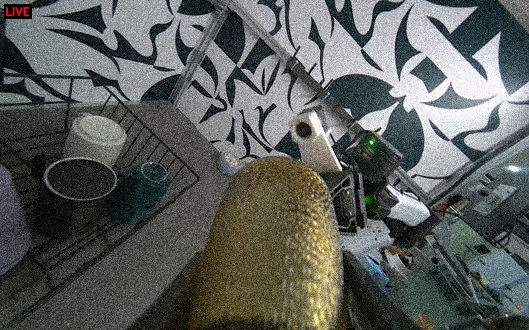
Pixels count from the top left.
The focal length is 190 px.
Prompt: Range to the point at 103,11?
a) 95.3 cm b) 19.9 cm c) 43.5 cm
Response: c

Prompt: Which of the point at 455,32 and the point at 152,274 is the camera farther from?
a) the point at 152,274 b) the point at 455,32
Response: b

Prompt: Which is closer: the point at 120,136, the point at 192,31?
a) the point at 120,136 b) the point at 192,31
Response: a

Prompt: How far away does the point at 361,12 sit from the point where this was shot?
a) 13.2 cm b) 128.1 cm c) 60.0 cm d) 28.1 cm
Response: c

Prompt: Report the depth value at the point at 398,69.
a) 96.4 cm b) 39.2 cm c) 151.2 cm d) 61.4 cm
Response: d

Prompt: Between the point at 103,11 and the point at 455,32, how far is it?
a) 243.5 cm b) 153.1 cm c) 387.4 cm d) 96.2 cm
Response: d

